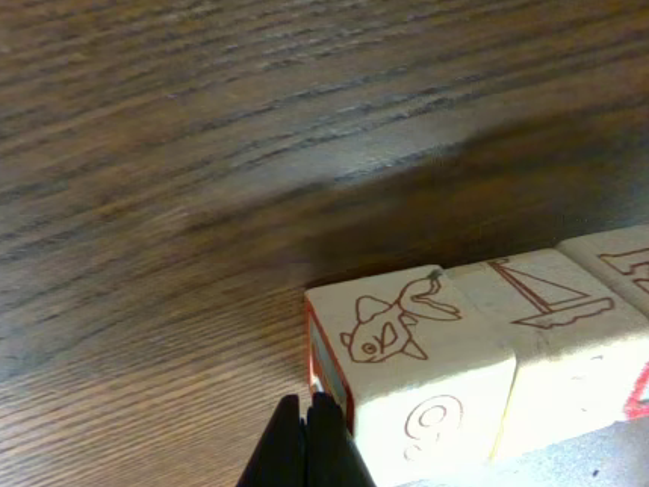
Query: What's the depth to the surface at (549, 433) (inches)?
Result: About 4.0 inches.
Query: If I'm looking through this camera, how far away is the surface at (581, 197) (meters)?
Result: About 0.124 meters.
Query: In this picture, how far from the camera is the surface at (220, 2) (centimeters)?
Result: I'd say 7.1 centimeters.
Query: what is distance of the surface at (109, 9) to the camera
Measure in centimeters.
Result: 6.6 centimeters from the camera.
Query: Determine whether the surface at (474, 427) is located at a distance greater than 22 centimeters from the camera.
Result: No.
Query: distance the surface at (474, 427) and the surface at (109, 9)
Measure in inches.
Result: Roughly 3.6 inches.
